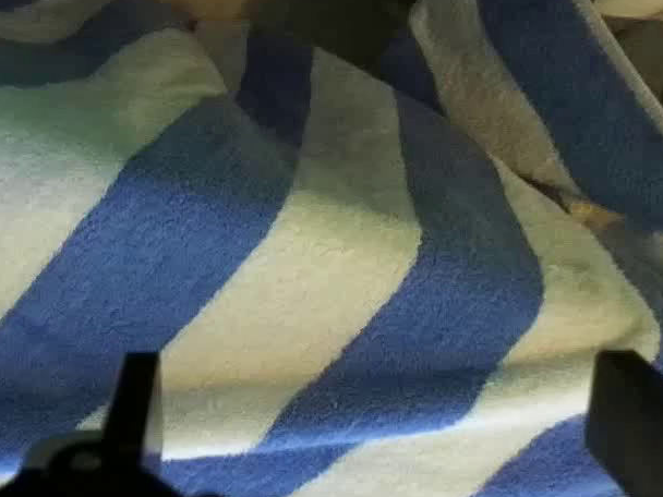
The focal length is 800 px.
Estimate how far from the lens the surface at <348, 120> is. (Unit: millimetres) 500 mm
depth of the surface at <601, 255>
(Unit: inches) 18.3 in
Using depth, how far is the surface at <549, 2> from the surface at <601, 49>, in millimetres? 58 mm
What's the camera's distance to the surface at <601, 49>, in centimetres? 58.9 cm
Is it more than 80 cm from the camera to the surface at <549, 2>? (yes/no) no
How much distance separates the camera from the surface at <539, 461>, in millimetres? 448 mm
